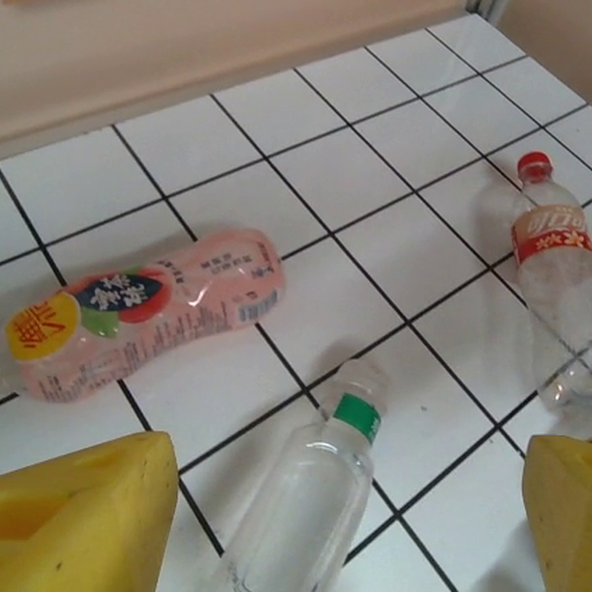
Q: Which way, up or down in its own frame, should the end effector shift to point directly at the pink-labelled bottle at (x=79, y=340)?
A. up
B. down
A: B
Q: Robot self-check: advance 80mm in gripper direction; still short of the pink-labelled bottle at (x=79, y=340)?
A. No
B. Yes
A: B
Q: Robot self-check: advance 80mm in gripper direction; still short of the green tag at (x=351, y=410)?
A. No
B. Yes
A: B
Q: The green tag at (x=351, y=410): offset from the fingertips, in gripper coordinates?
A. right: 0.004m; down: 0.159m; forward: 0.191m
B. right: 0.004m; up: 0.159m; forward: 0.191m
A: A
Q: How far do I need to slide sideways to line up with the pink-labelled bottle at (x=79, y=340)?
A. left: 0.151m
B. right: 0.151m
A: A
